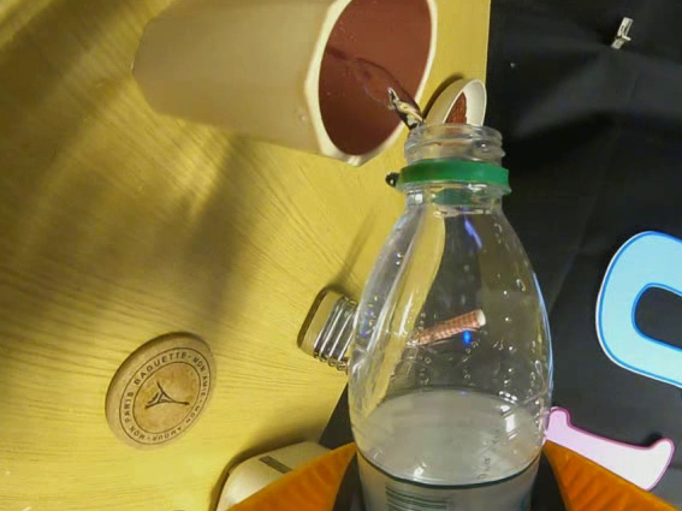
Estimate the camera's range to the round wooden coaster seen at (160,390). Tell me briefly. 26.7 centimetres from the camera.
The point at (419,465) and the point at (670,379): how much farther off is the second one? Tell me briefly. The point at (670,379) is farther by 40.1 centimetres.
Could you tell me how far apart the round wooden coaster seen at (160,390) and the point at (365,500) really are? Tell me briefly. About 22.1 centimetres, straight-line.
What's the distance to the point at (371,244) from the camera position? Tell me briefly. It's 54.0 centimetres away.
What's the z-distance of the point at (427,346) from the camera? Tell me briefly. It's about 9.3 centimetres away.
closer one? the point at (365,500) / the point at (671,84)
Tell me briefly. The point at (365,500) is closer.
